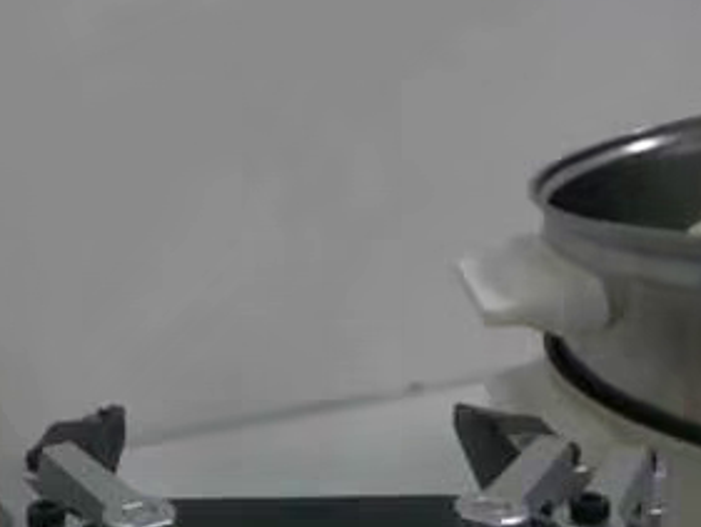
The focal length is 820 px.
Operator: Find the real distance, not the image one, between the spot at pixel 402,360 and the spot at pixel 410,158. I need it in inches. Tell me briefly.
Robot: Roughly 6.9 in in a straight line.
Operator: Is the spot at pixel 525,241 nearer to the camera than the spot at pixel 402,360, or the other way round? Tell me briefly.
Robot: Should be the spot at pixel 525,241.
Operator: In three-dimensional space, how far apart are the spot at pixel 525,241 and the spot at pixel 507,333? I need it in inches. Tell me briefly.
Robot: Approximately 14.3 in.
